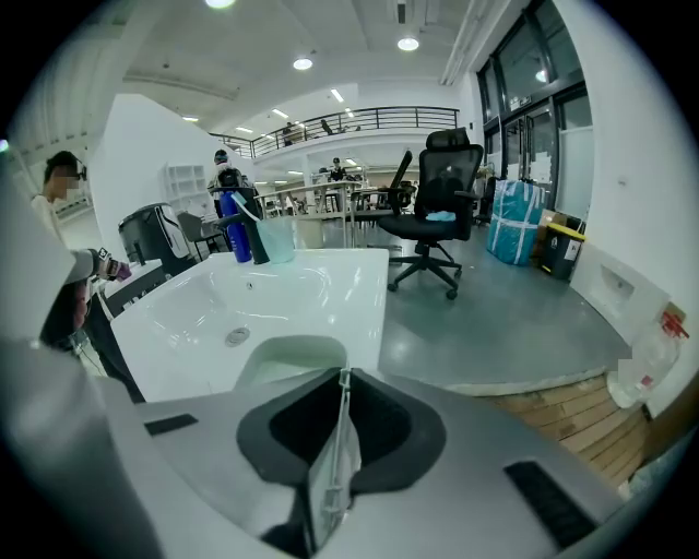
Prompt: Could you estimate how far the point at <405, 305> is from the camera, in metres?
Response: 0.972

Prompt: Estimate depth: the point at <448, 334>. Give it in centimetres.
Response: 74.1

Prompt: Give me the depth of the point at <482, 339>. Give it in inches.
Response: 26.8

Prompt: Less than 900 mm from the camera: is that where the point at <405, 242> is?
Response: nope

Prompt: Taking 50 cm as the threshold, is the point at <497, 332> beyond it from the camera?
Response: yep

